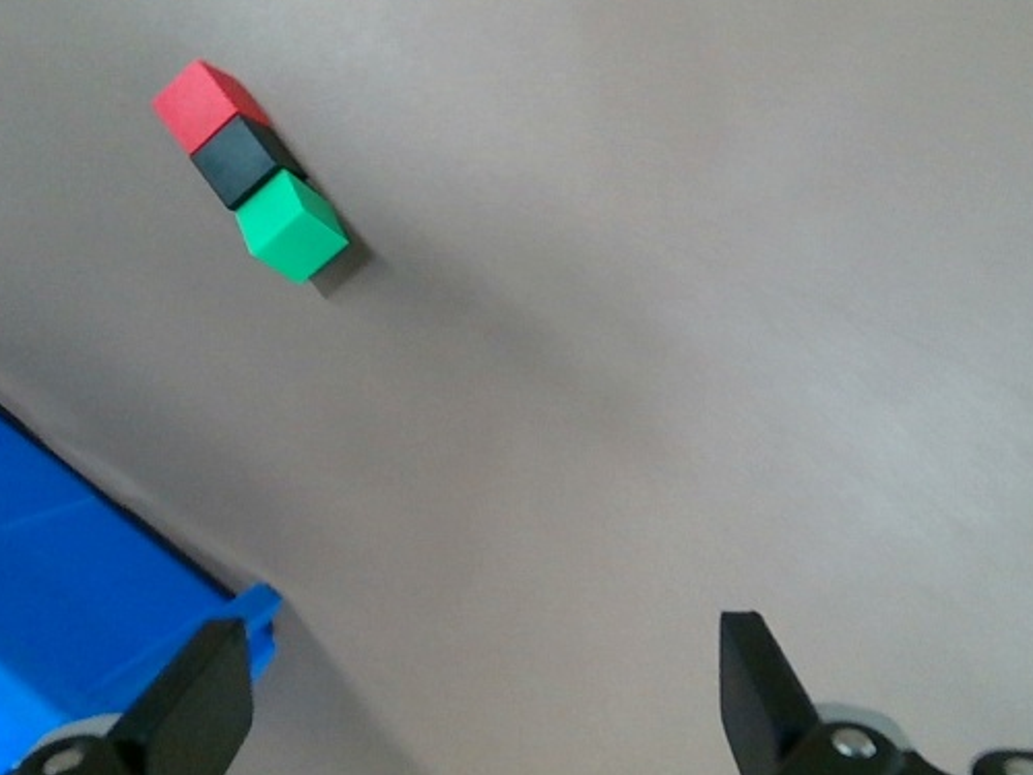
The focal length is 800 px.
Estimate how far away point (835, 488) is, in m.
0.383
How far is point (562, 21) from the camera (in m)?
0.397
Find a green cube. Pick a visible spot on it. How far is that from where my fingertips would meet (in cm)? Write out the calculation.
Where the fingertips would meet: pixel (485, 627), depth ≈ 16.4 cm
Green cube: pixel (292, 230), depth ≈ 37.8 cm
Ahead = object depth - fingertip depth = 37.8 - 16.4 = 21.4 cm
Right of the fingertips ≈ -10.5 cm
Down from the fingertips ≈ -11.0 cm
Straight-line distance = sqrt(ahead^2 + right^2 + down^2) = sqrt(21.4^2 + (-10.5)^2 + (-11.0)^2) = 26.3 cm
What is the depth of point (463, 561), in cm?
41.5
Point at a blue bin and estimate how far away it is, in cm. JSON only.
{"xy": [29, 610], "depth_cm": 32.8}
